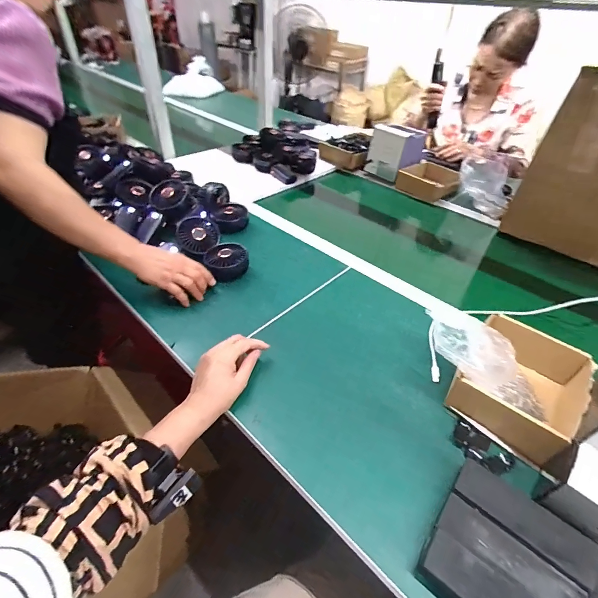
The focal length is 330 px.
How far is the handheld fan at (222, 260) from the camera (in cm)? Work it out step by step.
Edges: (202, 262), (249, 262)
Physical size ≈ 10.1 cm
Size in pixels = 249 − 202 = 47 px
Distance from the camera = focal length × physical size / size in pixels = 330 × 10.1 / 47 = 70.9 cm
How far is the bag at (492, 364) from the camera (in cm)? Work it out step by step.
Edges: (426, 311), (545, 420)
Physical size ≈ 23.2 cm
Size in pixels = √((545 − 426)² + (420 − 311)²) = 161 px
Distance from the camera = focal length × physical size / size in pixels = 330 × 23.2 / 161 = 47.6 cm
